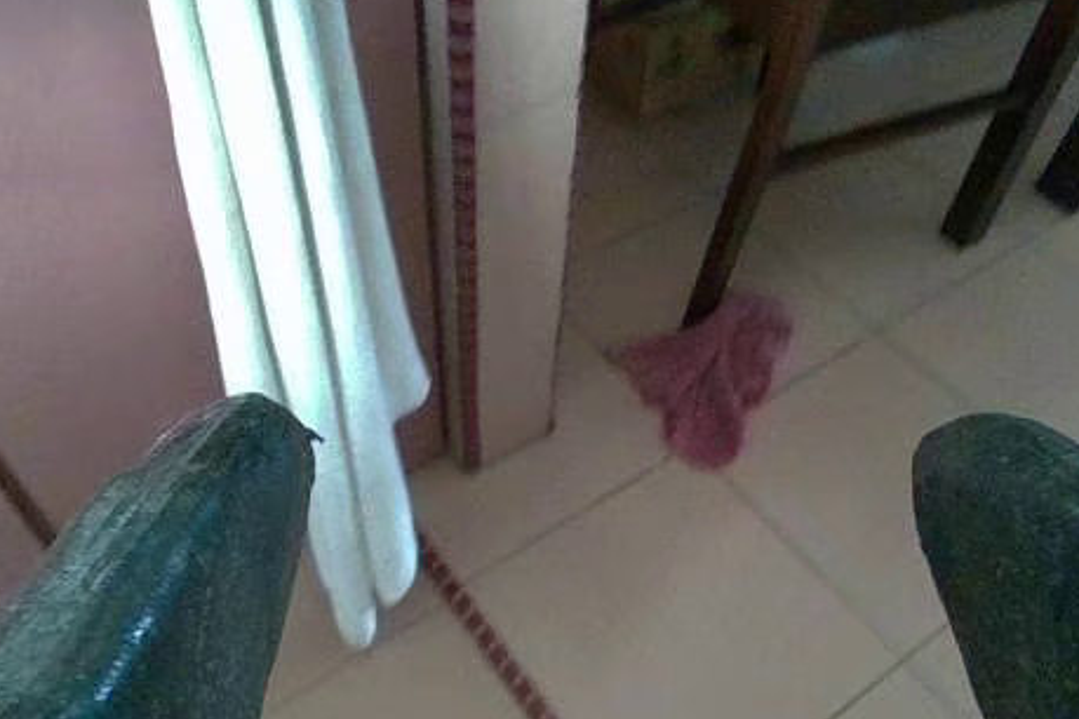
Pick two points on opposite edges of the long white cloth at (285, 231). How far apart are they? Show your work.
Real span ≈ 10.8 cm
Edges: (199, 250), (383, 211)
Span in the image = √((383 − 199)² + (250 − 211)²) = 188 px
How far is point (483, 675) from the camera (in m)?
0.882
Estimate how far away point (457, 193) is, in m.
0.721
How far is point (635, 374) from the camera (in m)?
1.100
